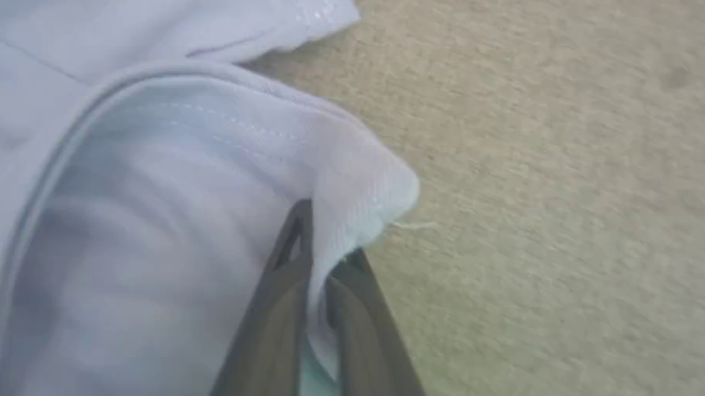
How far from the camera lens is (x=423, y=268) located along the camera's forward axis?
118mm

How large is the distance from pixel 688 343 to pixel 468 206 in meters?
0.078

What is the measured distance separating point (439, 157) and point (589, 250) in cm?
5.2

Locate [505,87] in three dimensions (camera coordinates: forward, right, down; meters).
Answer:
(0.126, 0.048, -0.035)

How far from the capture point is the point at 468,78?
0.414 ft

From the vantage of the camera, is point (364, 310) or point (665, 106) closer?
point (364, 310)

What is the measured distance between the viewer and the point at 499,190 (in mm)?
121

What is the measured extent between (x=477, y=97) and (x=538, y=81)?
2.1 cm

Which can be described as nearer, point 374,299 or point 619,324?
point 374,299

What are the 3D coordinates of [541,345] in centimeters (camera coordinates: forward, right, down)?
(12.2, 5.5, 4.3)

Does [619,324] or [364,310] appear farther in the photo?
[619,324]

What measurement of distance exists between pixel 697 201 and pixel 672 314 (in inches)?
1.40

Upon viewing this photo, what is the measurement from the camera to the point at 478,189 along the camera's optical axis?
121mm

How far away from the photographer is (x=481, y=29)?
0.130 m

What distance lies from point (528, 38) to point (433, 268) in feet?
0.271

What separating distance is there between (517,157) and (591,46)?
1.91 inches

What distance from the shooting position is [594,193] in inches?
4.90

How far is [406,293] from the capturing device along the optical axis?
118 millimetres

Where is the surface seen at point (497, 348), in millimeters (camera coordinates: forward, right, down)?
(120, 42, 44)

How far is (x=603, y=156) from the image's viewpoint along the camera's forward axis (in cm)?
12.5

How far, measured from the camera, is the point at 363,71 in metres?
0.124
